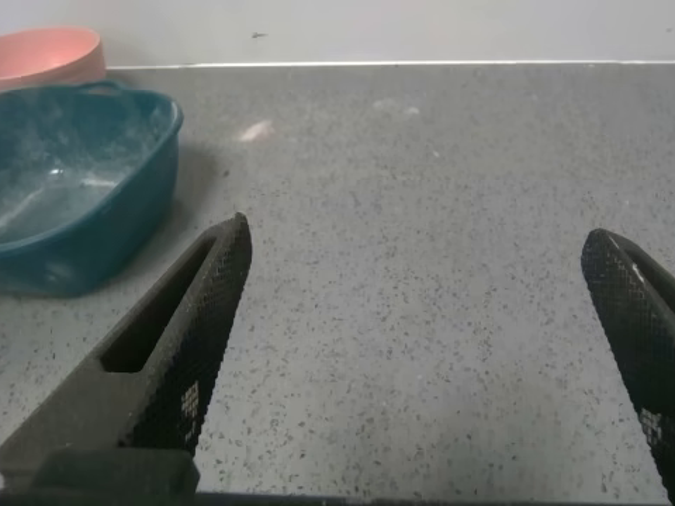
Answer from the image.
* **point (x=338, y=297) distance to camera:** 33.0 centimetres.
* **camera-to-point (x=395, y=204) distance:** 39.9 centimetres.
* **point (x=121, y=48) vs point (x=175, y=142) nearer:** Point (x=175, y=142).
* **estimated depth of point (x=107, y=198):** 31.8 centimetres.
